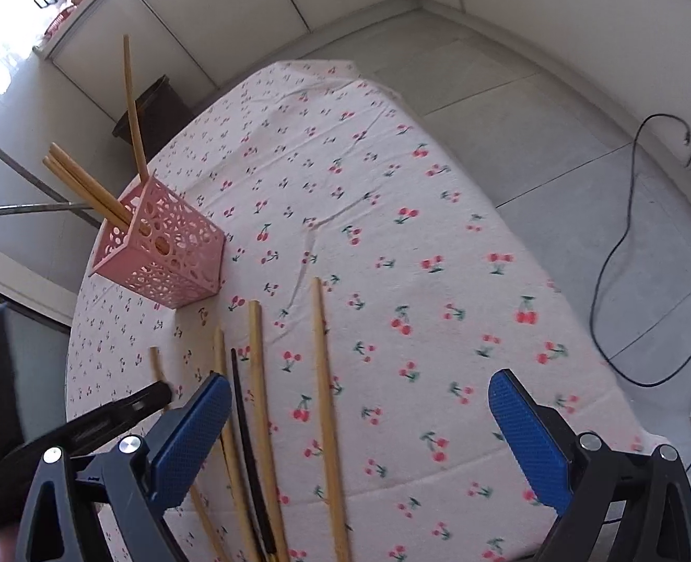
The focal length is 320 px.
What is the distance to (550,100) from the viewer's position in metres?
0.511

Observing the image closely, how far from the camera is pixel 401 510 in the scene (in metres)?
0.145

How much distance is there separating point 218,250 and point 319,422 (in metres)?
0.179

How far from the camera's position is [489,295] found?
17.5 cm

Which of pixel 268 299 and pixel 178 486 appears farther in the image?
pixel 268 299

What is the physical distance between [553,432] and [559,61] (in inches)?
29.99

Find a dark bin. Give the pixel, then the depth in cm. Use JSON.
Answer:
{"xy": [156, 104], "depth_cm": 73.5}

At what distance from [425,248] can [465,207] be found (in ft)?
0.133

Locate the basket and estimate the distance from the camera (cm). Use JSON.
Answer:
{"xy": [162, 250], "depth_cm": 21.9}

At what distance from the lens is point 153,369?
26.8cm

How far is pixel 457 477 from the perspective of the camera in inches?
5.59

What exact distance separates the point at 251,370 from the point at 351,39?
1195 mm

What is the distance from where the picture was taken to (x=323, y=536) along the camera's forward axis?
0.501 ft

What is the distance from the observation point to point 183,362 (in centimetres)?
25.6

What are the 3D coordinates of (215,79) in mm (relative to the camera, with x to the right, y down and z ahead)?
(-487, -745, 953)

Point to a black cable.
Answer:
(624, 235)

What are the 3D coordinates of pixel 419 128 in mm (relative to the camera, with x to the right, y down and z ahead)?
(64, -136, 260)

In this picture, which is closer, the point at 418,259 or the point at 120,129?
the point at 418,259

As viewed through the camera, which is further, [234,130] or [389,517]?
[234,130]

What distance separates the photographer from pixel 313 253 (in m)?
0.240
